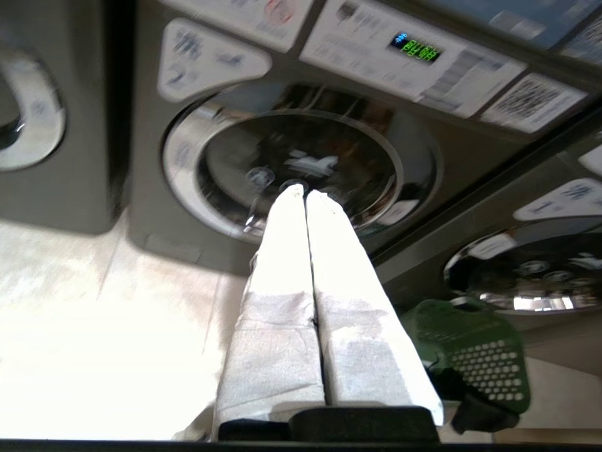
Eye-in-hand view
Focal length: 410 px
Which is closest to the camera between the spot at (471, 188) and the spot at (381, 47)? Return JSON.
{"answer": "spot at (381, 47)"}
What's the z-distance of the spot at (157, 210) from the camera (cm)? Return JSON.
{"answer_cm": 100.3}
Farther one, the spot at (238, 216) or the spot at (177, 373)? Return JSON.
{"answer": "spot at (177, 373)"}
How much farther than the spot at (320, 25) is the spot at (525, 380) from the camera (cm)? Return JSON.
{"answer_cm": 68.7}
